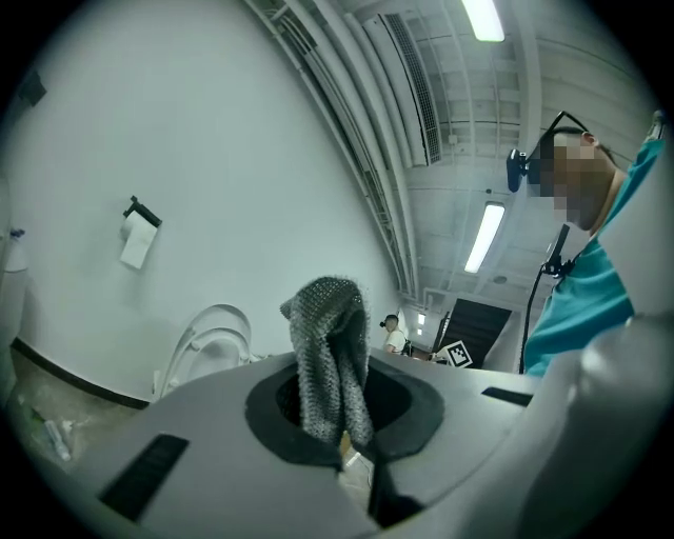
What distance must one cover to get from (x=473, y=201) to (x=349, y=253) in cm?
148.0

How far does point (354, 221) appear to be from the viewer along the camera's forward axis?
1631 mm

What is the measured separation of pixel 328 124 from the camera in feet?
3.53

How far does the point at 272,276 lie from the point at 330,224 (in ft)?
2.19

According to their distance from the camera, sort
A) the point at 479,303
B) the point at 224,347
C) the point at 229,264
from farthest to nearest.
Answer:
the point at 479,303, the point at 229,264, the point at 224,347

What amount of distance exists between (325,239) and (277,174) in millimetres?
651

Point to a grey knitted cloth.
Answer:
[330,358]

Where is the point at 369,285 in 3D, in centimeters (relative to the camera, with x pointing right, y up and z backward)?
(44.9, -25.2, -218.5)

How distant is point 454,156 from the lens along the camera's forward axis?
107.4 centimetres

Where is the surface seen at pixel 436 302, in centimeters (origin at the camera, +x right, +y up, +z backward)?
(232.9, -81.7, -332.4)

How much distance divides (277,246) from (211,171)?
0.60 meters

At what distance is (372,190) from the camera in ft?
5.36

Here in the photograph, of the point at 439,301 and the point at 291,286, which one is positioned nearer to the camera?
the point at 291,286

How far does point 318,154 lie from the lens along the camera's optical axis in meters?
1.09

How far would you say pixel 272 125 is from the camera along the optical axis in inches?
30.01

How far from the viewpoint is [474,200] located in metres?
1.30

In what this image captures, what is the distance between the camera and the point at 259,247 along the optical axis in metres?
0.93

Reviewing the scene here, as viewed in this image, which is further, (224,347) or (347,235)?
(347,235)
